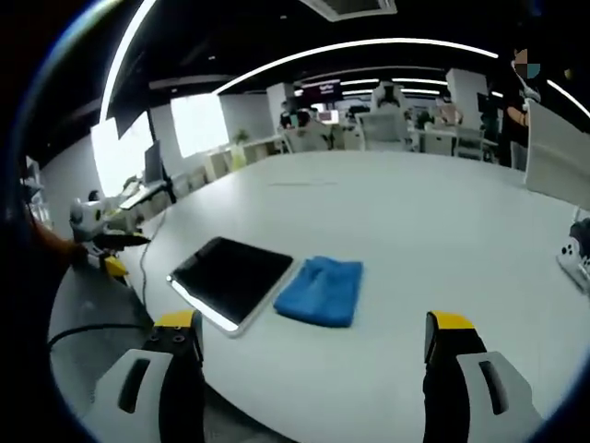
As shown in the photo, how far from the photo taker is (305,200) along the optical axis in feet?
1.729

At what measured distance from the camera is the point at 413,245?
0.296m

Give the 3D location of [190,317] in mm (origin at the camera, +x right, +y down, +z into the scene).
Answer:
(-65, 51, 88)

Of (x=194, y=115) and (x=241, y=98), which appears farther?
(x=241, y=98)

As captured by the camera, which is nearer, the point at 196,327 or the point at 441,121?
the point at 196,327

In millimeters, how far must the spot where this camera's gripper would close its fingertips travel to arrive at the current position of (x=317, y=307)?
94

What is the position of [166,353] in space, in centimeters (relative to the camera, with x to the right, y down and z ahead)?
(-5.8, 5.4, 5.3)

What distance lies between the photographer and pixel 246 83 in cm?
454.1

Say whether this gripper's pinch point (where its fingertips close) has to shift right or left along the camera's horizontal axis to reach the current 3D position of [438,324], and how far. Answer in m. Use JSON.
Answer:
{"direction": "right", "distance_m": 0.056}

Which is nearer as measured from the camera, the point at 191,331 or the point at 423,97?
the point at 191,331

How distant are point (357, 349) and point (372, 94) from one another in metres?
2.534

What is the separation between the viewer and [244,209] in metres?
0.548

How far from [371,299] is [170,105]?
18.531 feet

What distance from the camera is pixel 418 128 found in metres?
2.324

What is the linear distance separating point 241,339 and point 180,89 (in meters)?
5.663

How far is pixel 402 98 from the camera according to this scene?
1.760 meters

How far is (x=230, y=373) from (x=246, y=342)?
4.5cm

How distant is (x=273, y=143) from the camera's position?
167.04 inches

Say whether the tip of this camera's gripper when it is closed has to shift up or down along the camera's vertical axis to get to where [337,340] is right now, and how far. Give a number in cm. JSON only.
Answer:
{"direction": "down", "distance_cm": 7.0}

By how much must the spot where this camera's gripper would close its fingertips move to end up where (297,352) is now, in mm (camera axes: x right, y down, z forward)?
(-20, 82, 53)

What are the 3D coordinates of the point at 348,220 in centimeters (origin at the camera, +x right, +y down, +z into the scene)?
(9.0, -1.3, 40.2)

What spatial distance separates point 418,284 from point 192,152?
538.6cm

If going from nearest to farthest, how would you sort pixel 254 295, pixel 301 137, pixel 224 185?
pixel 254 295, pixel 224 185, pixel 301 137

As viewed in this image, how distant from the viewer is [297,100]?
346.9cm

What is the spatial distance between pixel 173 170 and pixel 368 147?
4.457m

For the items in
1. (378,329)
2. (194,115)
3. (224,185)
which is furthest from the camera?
(194,115)

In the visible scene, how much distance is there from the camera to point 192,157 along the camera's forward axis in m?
4.190
